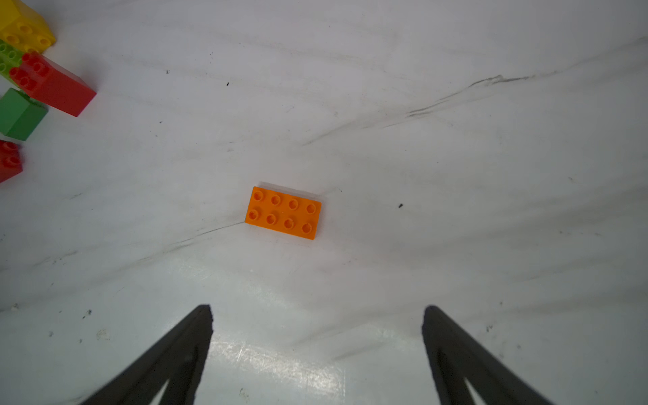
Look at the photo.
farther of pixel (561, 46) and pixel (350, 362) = pixel (561, 46)
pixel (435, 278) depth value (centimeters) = 19.4
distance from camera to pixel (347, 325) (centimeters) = 19.3
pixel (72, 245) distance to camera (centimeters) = 21.7
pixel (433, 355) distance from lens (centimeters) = 8.8
